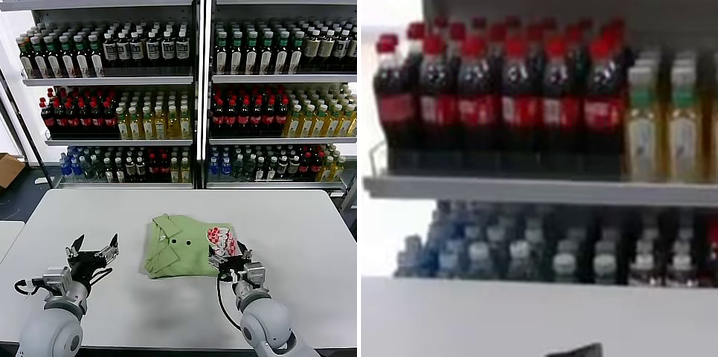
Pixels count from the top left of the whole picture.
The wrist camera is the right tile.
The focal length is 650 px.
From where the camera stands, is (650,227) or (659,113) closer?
(659,113)

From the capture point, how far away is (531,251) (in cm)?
122.6

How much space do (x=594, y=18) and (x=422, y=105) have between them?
0.41 meters

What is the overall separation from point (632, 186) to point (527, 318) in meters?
0.57

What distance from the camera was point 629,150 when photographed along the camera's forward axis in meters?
1.11

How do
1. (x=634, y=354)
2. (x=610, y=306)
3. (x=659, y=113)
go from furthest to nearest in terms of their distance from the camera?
(x=659, y=113)
(x=610, y=306)
(x=634, y=354)

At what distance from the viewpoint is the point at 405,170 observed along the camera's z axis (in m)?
1.23

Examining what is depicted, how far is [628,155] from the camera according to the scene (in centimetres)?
111.7

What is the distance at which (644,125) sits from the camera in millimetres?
1087

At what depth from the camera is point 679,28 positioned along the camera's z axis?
1331 mm

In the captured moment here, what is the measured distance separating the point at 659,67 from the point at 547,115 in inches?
8.34

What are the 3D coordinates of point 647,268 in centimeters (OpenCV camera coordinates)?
(19.5, 16.3, 115.3)

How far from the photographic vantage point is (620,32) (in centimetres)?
120.1

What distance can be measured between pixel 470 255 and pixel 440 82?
1.019ft

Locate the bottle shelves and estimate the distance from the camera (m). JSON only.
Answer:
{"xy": [640, 194], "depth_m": 1.093}

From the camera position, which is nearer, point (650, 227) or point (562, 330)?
point (562, 330)

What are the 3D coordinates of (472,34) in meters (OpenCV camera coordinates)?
(-0.116, -0.267, 1.274)

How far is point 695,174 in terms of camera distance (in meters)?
1.08
